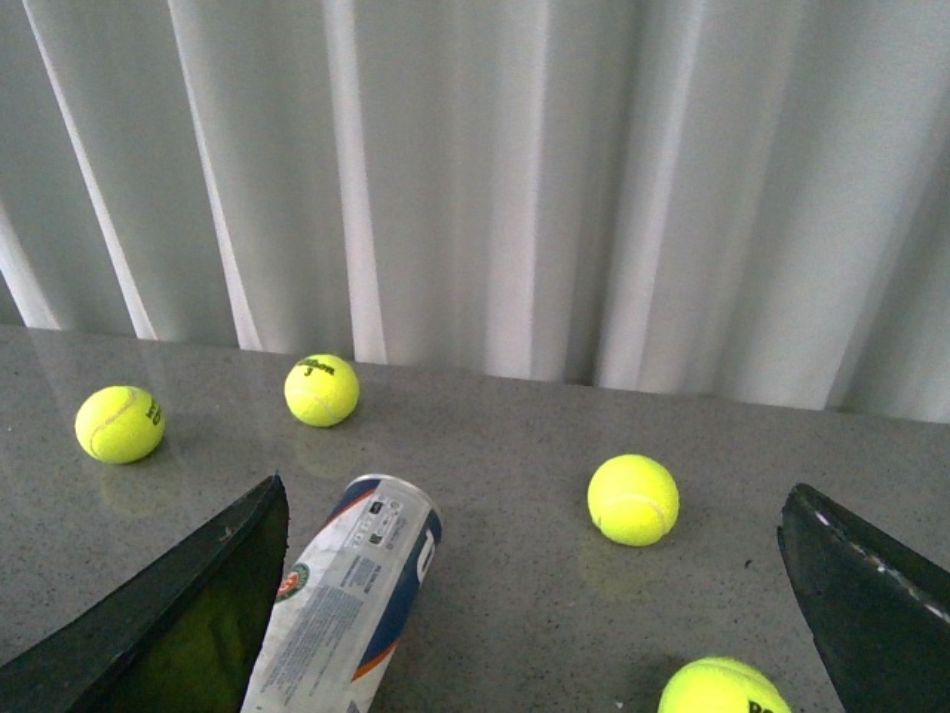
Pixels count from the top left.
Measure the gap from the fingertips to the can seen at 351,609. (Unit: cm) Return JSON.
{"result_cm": 24.6}
